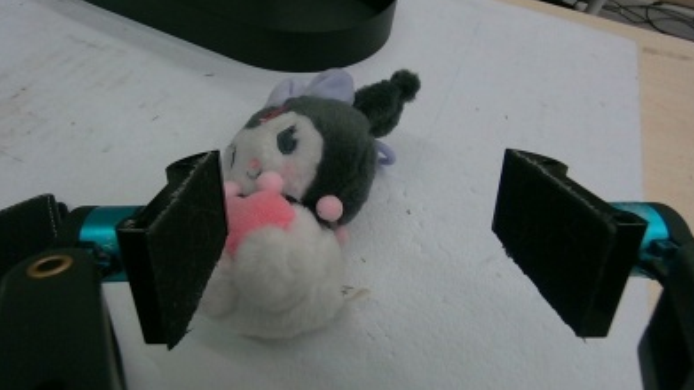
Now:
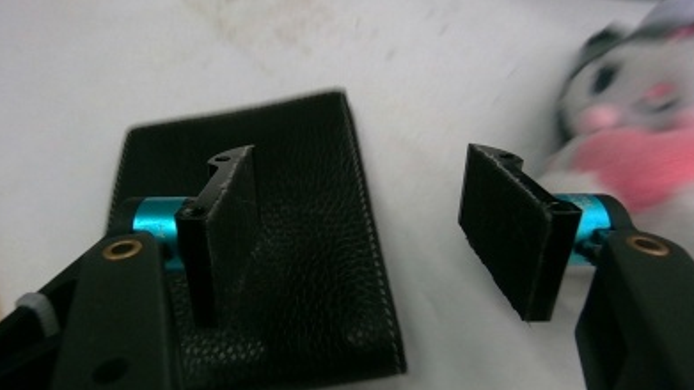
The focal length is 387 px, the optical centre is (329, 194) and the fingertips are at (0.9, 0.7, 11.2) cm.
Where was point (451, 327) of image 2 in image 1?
[173, 372]
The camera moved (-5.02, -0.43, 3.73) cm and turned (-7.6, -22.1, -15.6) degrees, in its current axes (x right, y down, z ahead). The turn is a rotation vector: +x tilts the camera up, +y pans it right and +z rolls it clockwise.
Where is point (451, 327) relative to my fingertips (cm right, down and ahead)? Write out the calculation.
Match in image 1: (173, 372)
Lens distortion: small
Corrected for the turn = (173, 372) rotated by (7.6, 22.1, 15.6) degrees = (302, 278)
Disparity in x = 302 − 451 = -149 px
Pixels from centre = 302 − 329 = -27 px
Depth = (focal length × move right − pixels from centre × move ahead) / disparity = (387 × (-5.02) − (-27) × 3.73) / (-149) = (-1942.74 − (-100.71)) / (-149) = -1842.03 / (-149) = 12.4 cm
Right of the camera = (x − centre x) × depth / focal length = (451 − 329) × 12.4 / 387 = 3.9 cm
Down from the camera = (y − centre y) × depth / focal length = (327 − 194) × 12.4 / 387 = 4.3 cm
From the fingertips = (right, down, depth) − fingertips = (3.9, 4.3, 12.4) − (0.9, 0.7, 11.2) = (3.0, 3.6, 1.2) cm
Is that point where the fingertips would close? no
